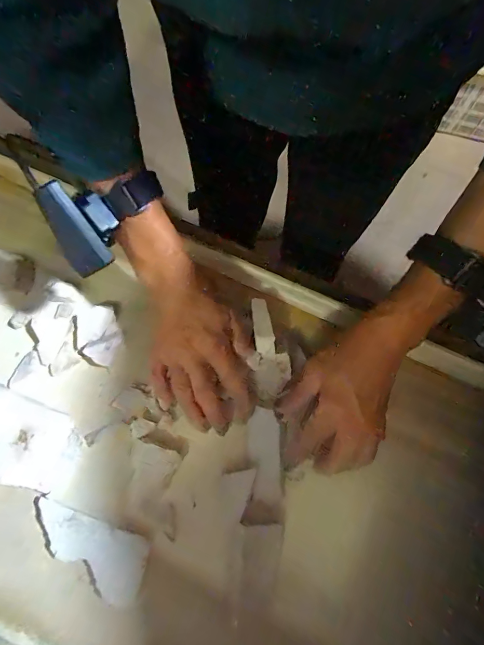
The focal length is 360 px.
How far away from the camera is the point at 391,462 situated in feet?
1.237

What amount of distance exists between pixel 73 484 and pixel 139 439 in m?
0.070

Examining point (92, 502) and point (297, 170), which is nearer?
point (92, 502)

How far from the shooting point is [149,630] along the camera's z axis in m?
0.302

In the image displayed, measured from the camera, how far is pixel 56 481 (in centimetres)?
34.1

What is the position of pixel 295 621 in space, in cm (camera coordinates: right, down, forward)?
(5.0, 28.0, 33.8)

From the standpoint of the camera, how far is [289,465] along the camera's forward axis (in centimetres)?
35.1

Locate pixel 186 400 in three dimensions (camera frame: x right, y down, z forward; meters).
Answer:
(-0.053, 0.074, 0.344)

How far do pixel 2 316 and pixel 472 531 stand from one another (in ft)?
1.632

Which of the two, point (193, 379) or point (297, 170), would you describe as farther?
point (297, 170)

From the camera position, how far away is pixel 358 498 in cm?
37.9

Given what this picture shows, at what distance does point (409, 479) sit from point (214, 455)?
0.193 metres

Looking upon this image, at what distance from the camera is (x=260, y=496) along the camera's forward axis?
1.119 ft

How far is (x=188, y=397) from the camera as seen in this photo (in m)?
0.343

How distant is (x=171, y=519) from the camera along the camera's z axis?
33.8cm

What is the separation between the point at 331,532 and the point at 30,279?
0.441m

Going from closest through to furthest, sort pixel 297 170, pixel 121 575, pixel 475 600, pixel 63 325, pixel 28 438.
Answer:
pixel 475 600 → pixel 121 575 → pixel 28 438 → pixel 63 325 → pixel 297 170

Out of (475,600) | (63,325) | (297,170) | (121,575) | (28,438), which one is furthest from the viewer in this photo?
(297,170)

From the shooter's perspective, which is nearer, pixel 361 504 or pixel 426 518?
pixel 426 518

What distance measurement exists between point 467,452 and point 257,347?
0.694ft

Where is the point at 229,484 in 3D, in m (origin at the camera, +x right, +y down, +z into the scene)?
(-0.012, 0.154, 0.345)

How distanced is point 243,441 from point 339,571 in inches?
6.20

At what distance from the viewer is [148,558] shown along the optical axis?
1.068 feet
